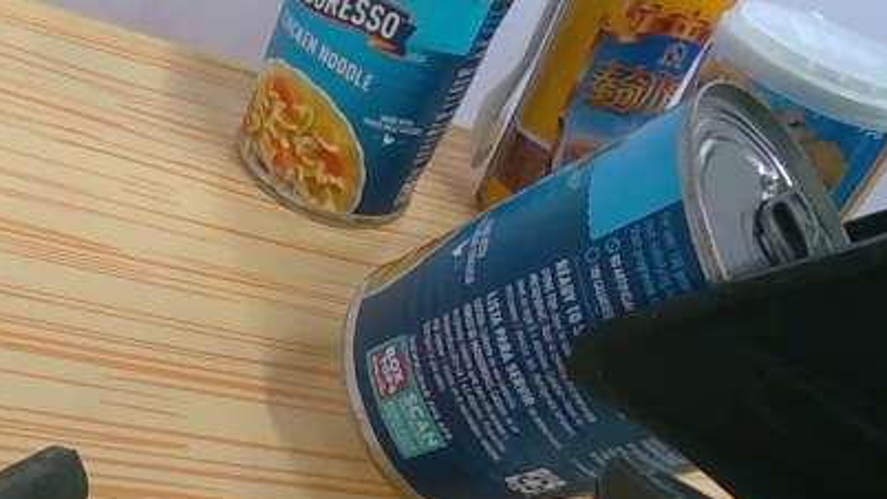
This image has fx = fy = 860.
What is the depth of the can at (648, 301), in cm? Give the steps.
True size ~ 13.0 cm
Opposite edges: (373, 454), (829, 202)
Size in pixels = sqrt((829 - 373)**2 + (454 - 202)**2) = 521 px
Depth = focal length * true size / size in pixels = 860 * 13.0 / 521 = 21.5 cm
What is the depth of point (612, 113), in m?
0.35
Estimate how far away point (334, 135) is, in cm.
33.4
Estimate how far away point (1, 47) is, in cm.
35.6
